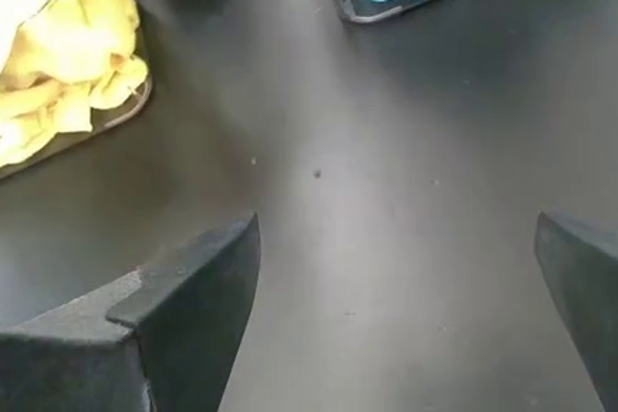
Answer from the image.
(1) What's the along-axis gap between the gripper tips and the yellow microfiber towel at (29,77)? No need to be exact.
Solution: ~20 centimeters.
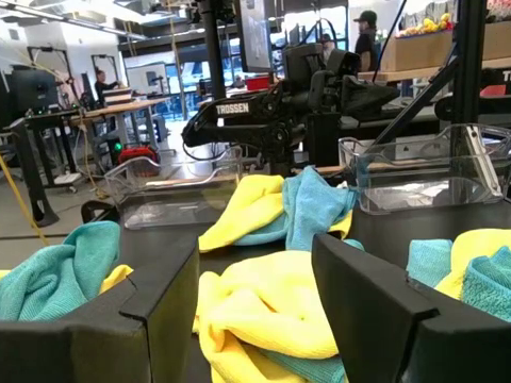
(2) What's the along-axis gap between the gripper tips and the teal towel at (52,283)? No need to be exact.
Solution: ~19 centimeters.
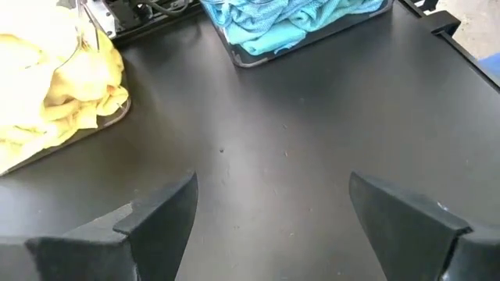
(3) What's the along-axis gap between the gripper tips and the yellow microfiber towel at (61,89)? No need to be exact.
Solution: ~20 centimeters.
